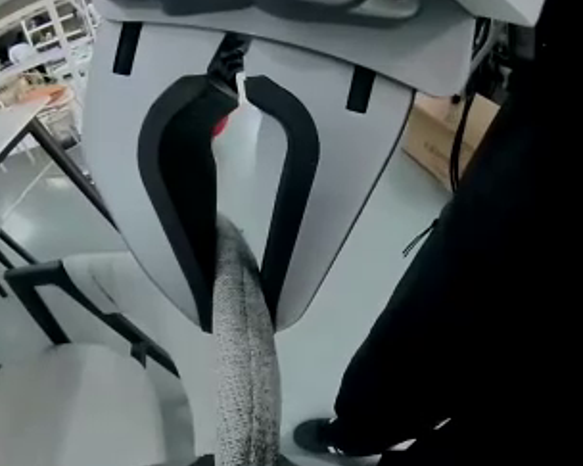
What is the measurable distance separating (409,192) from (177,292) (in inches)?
66.30

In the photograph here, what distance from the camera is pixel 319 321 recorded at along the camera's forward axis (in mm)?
1051

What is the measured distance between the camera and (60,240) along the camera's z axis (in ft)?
4.294

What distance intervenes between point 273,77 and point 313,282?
0.065 metres

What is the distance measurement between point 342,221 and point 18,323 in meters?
1.606

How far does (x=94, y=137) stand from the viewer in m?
0.078

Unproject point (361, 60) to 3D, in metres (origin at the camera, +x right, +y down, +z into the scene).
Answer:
(0.019, -0.046, 0.075)

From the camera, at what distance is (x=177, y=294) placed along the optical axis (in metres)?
0.099

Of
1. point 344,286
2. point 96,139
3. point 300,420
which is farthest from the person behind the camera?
point 344,286

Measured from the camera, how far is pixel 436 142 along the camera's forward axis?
5.256ft

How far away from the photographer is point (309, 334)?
3.314 feet

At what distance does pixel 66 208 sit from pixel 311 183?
1.964 metres

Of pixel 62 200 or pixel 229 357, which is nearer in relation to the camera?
pixel 229 357

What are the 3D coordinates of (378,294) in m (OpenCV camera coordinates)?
(0.359, 0.237, 1.157)

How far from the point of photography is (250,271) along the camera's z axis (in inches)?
3.99

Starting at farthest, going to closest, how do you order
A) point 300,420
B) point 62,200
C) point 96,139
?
point 62,200 → point 300,420 → point 96,139

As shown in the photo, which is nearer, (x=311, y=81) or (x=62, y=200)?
(x=311, y=81)

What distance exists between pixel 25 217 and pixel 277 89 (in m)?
2.181

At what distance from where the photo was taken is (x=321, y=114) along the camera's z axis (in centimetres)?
8.2

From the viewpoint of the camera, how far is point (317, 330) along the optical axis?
3.357 feet

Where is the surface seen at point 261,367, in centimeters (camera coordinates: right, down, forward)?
(-1.0, 4.7, 9.3)

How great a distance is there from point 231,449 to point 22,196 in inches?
96.94
